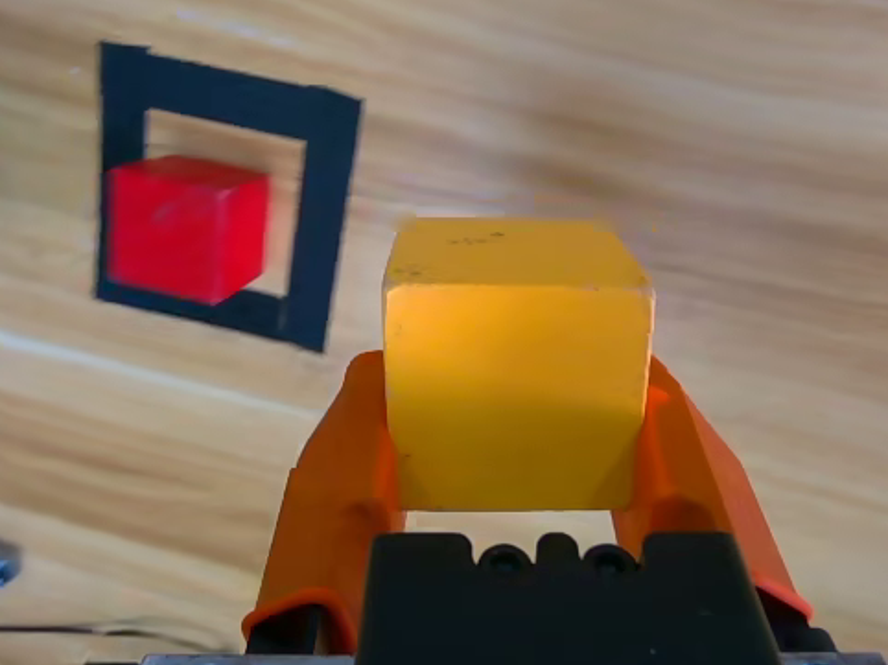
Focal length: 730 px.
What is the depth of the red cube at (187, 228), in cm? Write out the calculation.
Physical size ≈ 5.5 cm
Edges: (110, 220), (267, 238)
Apparent size = √((267 − 110)² + (238 − 220)²) = 158 px
Distance from the camera = focal length × physical size / apparent size = 730 × 5.5 / 158 = 25.4 cm
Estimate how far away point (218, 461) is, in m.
0.321
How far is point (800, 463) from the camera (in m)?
0.284
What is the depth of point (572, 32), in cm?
24.3
